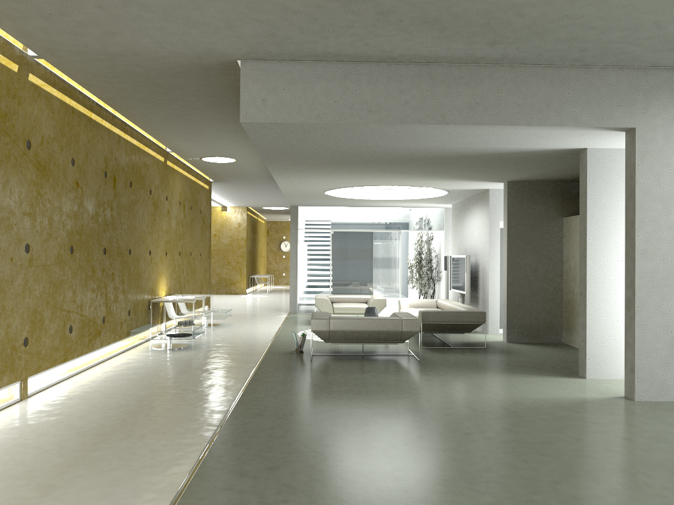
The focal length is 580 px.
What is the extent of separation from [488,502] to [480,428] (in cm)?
148

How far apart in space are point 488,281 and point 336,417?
6492 mm

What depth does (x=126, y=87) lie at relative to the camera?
660 centimetres

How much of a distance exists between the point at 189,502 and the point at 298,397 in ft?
8.31

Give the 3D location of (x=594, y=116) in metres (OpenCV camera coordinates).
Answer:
(2.54, -1.34, 5.76)

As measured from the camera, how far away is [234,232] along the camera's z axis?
2178 centimetres

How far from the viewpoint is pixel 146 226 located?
9.41m

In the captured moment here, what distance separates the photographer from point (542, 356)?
8403 mm

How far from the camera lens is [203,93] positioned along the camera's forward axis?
6.84 metres

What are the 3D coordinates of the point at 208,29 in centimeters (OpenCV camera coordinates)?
(-109, -188, 493)

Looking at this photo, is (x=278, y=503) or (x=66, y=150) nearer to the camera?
(x=278, y=503)

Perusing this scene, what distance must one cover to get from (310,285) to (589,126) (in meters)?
9.70

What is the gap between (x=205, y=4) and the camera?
4439mm

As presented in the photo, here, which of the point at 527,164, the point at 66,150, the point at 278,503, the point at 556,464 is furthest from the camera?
the point at 527,164

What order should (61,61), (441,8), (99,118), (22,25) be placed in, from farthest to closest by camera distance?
(99,118) → (61,61) → (22,25) → (441,8)

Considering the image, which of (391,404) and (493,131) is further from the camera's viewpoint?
(493,131)

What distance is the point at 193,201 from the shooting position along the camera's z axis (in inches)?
503

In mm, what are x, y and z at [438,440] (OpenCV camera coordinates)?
(774, 1431, 4446)

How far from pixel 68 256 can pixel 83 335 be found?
104cm

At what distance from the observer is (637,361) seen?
575 cm

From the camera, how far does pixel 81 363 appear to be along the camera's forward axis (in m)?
7.01

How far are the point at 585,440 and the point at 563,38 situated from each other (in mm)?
3344

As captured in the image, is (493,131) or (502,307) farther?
(502,307)
